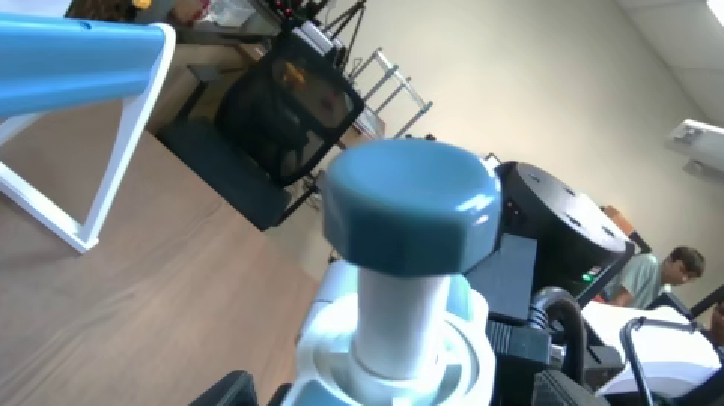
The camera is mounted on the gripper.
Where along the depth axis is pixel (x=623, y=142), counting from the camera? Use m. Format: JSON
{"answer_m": 4.63}
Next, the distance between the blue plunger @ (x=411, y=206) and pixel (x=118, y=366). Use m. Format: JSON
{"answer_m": 0.57}
